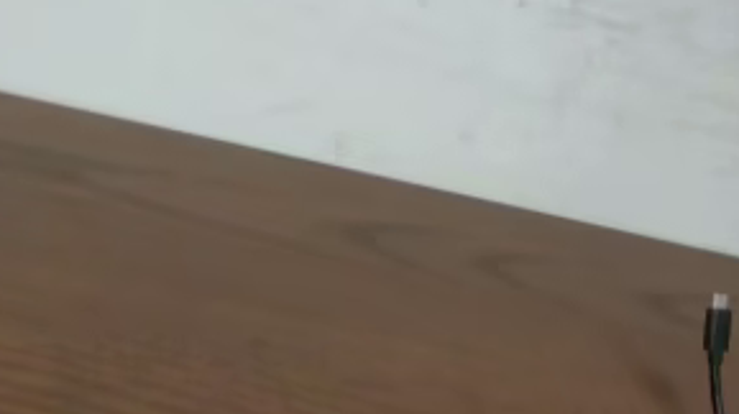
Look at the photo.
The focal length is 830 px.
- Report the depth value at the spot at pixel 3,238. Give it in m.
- 0.449m.
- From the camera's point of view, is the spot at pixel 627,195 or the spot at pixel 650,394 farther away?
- The spot at pixel 627,195.
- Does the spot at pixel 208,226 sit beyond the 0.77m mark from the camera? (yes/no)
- No.
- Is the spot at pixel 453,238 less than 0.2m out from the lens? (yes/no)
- No.
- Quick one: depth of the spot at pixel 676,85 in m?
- 0.579m.
